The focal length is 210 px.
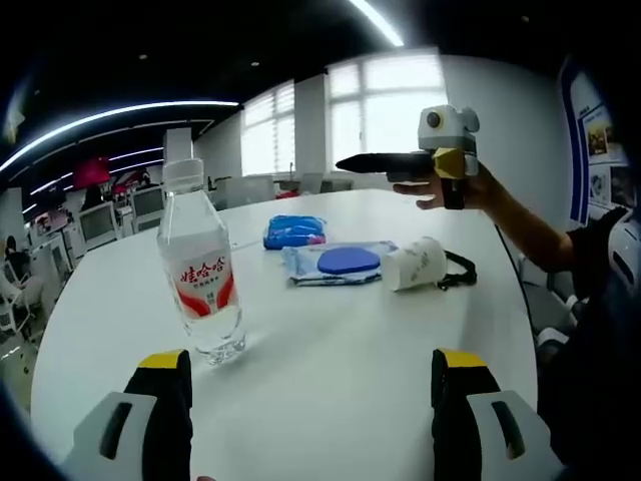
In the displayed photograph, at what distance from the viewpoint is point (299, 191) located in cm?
259.6

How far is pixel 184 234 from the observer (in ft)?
0.395

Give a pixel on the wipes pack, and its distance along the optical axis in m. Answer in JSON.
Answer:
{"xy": [336, 263], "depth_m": 0.346}

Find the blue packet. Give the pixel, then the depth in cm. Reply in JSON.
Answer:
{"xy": [293, 230], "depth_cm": 45.1}

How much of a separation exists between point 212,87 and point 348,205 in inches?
163.00

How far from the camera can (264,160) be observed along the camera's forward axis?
3702 mm

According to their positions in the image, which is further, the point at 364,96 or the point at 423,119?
the point at 364,96

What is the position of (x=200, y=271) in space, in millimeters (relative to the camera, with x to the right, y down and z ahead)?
(-78, 12, 129)

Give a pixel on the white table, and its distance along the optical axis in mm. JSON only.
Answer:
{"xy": [341, 351], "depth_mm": 191}

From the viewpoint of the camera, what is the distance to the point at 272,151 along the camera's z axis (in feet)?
11.429

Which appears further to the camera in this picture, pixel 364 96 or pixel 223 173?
pixel 223 173

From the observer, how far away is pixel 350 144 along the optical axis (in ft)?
8.367

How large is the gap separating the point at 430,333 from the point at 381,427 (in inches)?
4.97

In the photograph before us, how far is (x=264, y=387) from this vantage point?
0.150 metres

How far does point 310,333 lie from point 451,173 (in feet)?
0.663

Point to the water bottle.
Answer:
[200,271]

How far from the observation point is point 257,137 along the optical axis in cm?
366.3

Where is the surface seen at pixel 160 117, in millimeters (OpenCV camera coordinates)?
(-3592, -3150, 3124)

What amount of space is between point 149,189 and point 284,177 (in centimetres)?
220.8

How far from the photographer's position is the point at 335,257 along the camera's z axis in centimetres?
36.5

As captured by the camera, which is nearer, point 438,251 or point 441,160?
point 441,160
